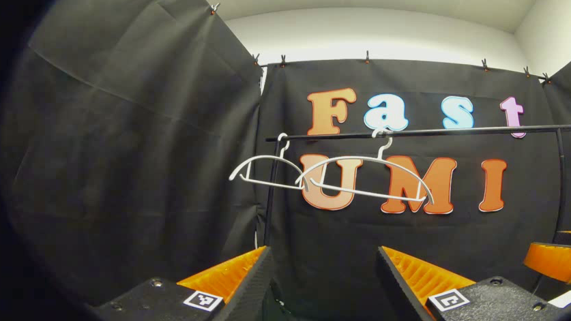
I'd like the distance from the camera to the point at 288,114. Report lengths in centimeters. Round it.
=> About 115 cm.
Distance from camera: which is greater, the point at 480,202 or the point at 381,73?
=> The point at 381,73.
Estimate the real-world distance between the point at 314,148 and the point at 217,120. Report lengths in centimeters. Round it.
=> About 47 cm.
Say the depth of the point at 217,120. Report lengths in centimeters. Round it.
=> About 91 cm.
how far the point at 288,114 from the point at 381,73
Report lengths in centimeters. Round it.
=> About 56 cm.
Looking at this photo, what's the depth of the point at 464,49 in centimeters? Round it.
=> About 112 cm.
